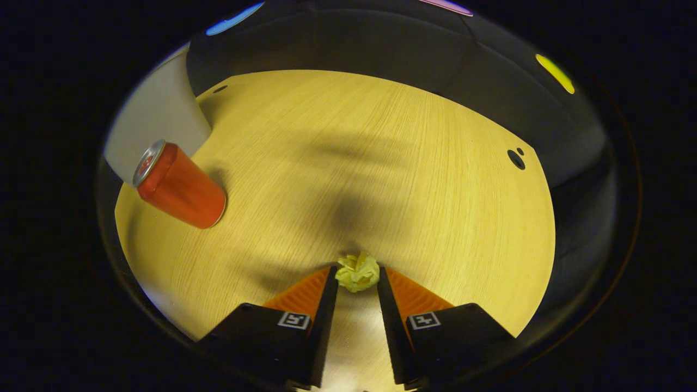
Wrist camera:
- How far into the scene is the small yellow crumpled paper at (358,274), counting from the camera?
- 12.4 centimetres
- Does the gap between the lens and the wooden table at (392,164) exceed 8 centimetres?
- yes
- Would you say the point at (216,147) or the point at (453,255) is farther from the camera?
- the point at (216,147)
- In this picture, how far from the camera is the point at (311,325)?
- 6.4 centimetres
- Find the depth of the point at (283,173).
- 17.7 centimetres
- Compare the depth of the point at (414,235) and the point at (356,175); which is closer to the camera?
- the point at (414,235)
- depth from camera for the point at (271,184)
- 17.0 centimetres
